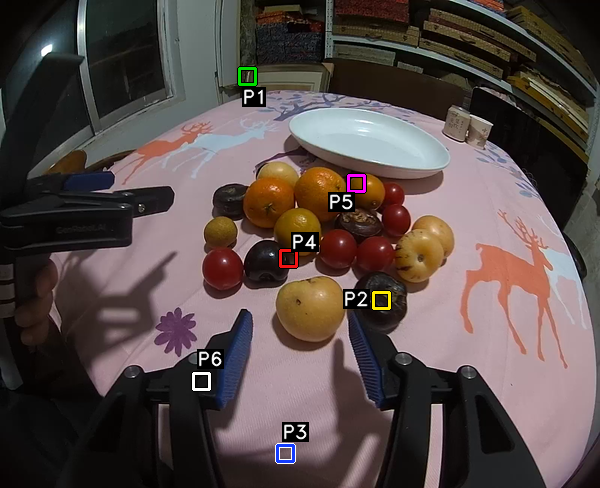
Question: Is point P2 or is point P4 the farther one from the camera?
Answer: Point P4

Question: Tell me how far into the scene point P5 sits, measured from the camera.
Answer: 20.3 centimeters

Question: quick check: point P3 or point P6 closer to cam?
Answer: Point P6

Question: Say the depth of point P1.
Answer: 128.5 centimeters

